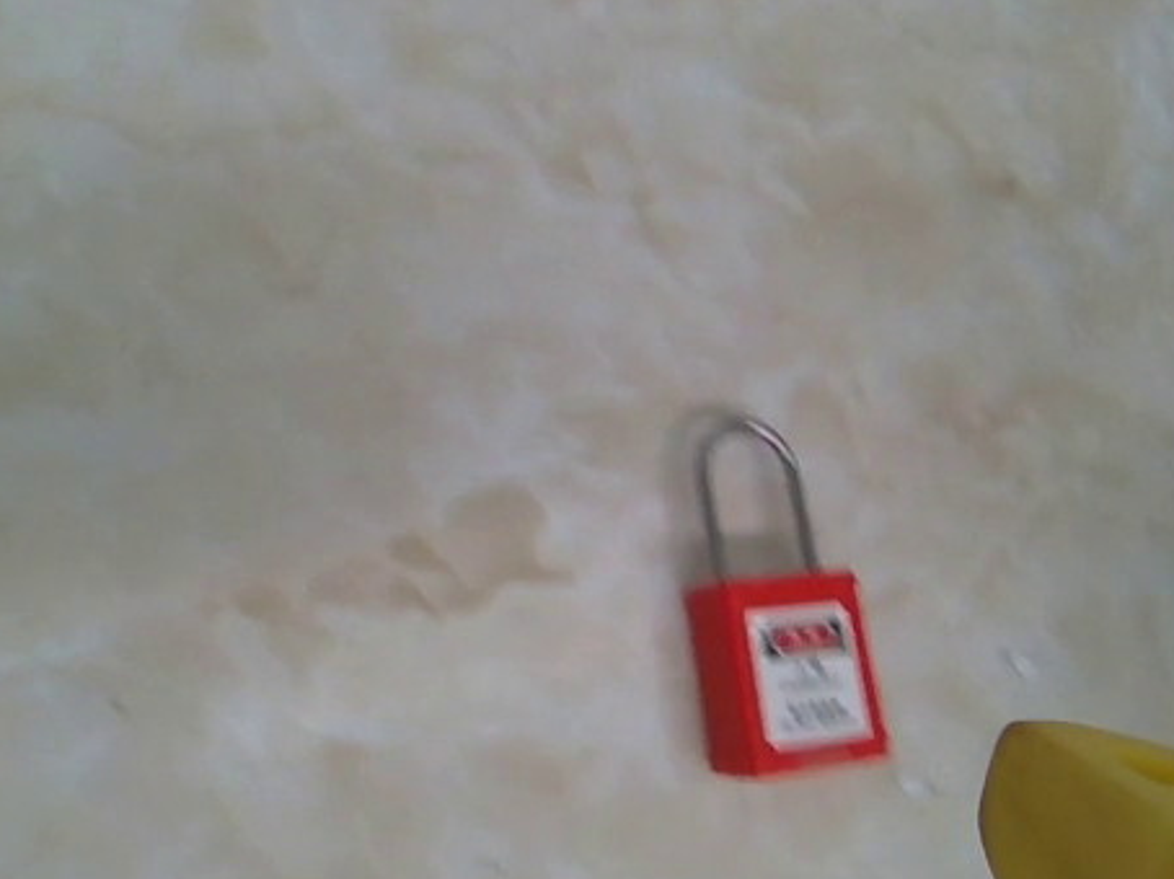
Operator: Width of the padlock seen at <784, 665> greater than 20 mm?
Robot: Yep
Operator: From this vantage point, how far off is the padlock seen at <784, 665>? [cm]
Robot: Roughly 24 cm from the viewpoint.
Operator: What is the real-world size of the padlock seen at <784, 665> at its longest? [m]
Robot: I make the padlock seen at <784, 665> about 0.09 m.
